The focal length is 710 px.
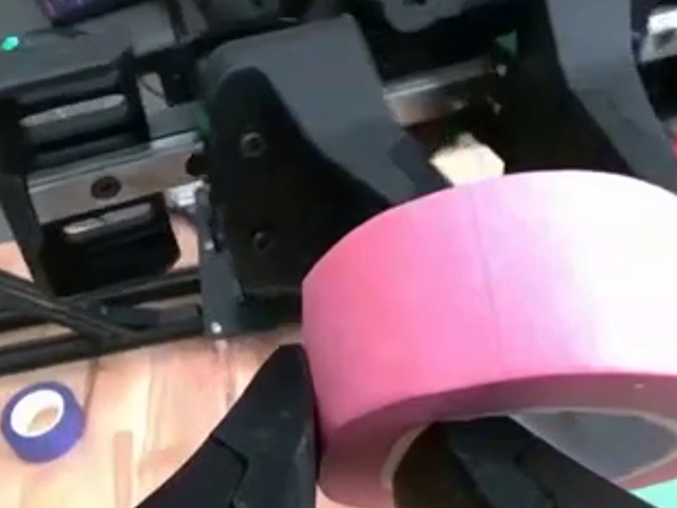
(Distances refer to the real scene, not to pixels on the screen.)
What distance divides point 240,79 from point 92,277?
0.069 m

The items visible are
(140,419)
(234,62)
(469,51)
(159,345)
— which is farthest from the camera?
(159,345)

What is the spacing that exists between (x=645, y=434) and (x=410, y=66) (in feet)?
0.318

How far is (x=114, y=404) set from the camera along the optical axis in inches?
23.05

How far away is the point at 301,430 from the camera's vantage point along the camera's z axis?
7.6 cm

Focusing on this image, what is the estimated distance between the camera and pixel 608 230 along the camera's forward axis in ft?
0.270

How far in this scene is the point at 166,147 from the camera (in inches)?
5.82

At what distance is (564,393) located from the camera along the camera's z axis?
3.04 inches

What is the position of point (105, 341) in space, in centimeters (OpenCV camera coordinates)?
(-20.9, 7.8, 61.8)

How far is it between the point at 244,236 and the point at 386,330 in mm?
67

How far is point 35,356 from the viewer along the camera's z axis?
2.027 feet

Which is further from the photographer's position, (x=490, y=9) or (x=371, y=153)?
(x=490, y=9)

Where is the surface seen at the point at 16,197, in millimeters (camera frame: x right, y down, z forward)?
(-65, -11, 137)

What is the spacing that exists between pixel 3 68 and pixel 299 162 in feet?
0.195

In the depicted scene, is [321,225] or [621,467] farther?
[321,225]

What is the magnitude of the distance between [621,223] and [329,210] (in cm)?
6.6

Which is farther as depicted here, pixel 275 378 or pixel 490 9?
pixel 490 9

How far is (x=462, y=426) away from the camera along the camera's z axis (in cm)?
7.9

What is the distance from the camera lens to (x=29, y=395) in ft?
1.862

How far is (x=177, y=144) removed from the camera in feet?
0.487

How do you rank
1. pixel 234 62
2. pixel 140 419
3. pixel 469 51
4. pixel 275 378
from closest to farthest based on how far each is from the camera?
pixel 275 378
pixel 234 62
pixel 469 51
pixel 140 419

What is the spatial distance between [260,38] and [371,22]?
0.129 feet

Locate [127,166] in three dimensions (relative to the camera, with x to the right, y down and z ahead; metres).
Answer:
(-0.044, -0.018, 0.145)
